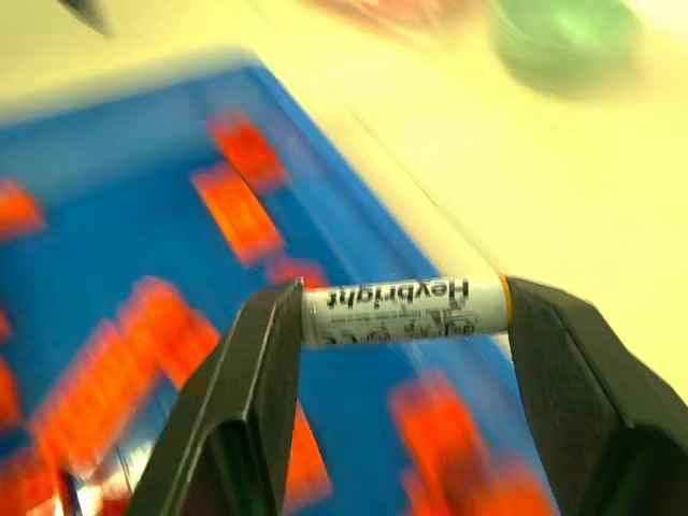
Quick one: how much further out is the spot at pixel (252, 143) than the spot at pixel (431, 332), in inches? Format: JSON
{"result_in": 8.2}
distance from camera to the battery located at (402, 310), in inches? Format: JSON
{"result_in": 3.8}
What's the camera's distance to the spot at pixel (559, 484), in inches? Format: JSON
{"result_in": 2.7}
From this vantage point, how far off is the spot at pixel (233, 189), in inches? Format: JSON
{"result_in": 11.1}
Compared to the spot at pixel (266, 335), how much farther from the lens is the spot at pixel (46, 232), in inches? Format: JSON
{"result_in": 7.7}
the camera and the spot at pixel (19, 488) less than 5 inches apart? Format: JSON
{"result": false}
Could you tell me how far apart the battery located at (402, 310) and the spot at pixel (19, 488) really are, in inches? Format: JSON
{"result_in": 7.5}
